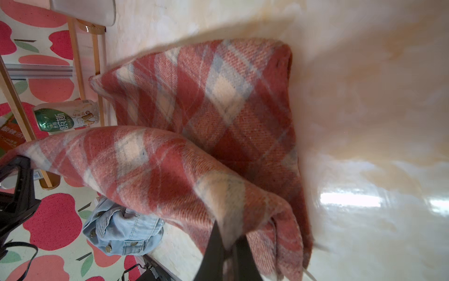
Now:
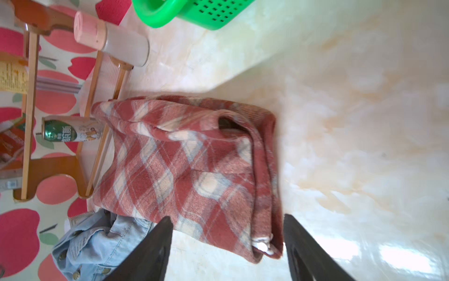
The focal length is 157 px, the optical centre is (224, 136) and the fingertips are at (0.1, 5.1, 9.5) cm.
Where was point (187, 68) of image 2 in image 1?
[159, 8]
